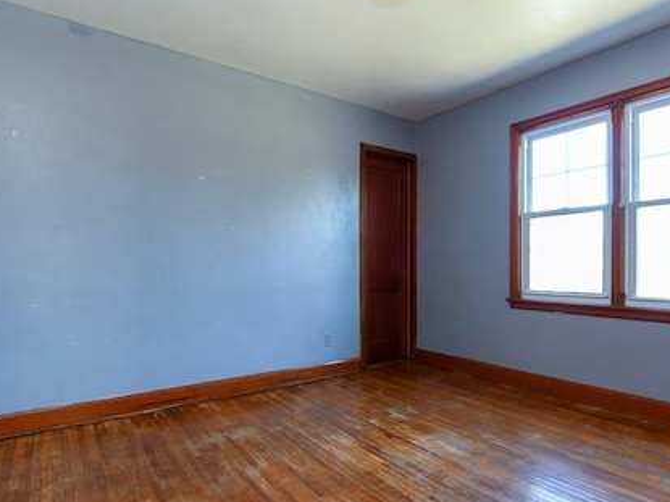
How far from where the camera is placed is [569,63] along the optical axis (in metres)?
3.42

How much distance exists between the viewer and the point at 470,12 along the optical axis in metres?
2.78

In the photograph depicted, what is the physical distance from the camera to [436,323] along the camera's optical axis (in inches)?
181

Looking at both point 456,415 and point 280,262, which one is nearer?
point 456,415

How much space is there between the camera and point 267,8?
290cm

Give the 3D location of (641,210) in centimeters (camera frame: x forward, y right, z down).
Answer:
(293, 229, -30)

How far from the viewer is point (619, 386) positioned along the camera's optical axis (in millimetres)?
2928

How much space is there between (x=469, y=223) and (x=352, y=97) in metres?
1.75

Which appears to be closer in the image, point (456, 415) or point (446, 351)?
point (456, 415)

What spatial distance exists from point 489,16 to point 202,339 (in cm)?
323

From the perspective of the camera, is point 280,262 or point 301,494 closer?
point 301,494

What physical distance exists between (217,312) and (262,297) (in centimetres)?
42

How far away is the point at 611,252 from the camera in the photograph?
3090 millimetres

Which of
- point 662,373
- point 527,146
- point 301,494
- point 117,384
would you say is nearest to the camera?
point 301,494

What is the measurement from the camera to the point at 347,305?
441 centimetres

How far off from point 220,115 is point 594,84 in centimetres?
307

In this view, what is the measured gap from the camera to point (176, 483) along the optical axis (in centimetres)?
217

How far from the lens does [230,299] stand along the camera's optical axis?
12.2ft

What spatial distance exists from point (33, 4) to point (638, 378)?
487 centimetres

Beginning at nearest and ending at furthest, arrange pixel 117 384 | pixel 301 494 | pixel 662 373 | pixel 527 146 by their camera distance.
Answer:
pixel 301 494 < pixel 662 373 < pixel 117 384 < pixel 527 146

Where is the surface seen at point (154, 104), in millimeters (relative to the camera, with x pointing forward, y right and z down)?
(3468, -1360, -1112)

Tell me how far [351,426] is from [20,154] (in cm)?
285

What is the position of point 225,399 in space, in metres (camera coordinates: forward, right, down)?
(3.56, -0.90, 1.26)
